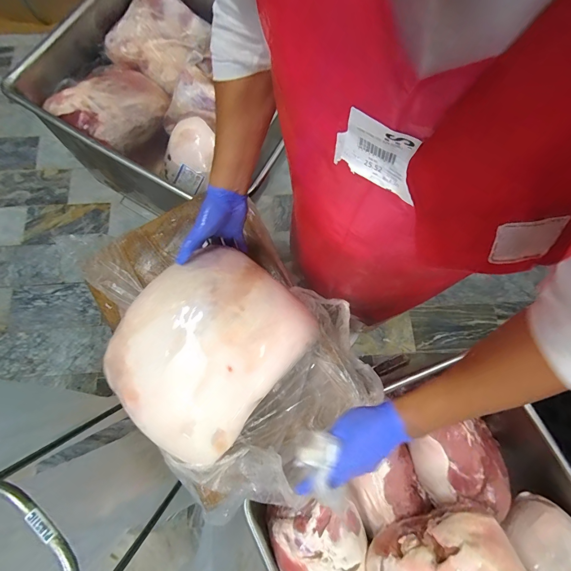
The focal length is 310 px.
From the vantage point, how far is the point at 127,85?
3.215ft

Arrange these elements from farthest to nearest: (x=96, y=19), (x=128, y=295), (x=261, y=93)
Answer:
(x=96, y=19) > (x=128, y=295) > (x=261, y=93)

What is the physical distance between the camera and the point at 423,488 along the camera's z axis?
2.351 feet

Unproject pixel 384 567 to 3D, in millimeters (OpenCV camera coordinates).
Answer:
(179, 509, 561)

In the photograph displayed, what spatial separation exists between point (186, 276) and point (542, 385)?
1.588ft

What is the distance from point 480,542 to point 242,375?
493 millimetres

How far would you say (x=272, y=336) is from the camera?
0.485 metres

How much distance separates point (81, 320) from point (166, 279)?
1.107 metres

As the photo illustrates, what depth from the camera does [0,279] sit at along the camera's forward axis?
1394 millimetres

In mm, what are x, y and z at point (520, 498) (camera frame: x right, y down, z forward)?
(554, 502, 735)

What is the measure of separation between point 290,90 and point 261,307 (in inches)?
12.26

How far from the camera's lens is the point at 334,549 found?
578 millimetres

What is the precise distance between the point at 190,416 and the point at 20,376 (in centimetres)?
126.1

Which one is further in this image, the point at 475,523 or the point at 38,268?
the point at 38,268

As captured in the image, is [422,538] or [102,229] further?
[102,229]

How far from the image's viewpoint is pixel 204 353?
1.510 feet

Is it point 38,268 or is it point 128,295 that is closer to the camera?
point 128,295

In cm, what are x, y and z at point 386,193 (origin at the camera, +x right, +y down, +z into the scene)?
(8.6, -7.8, 26.3)

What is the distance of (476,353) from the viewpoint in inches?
15.21

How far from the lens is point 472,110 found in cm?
15.7

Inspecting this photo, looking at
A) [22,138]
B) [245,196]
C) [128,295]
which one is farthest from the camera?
[22,138]

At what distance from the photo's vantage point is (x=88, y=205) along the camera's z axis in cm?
151.1

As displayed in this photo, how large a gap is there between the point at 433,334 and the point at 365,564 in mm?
1005
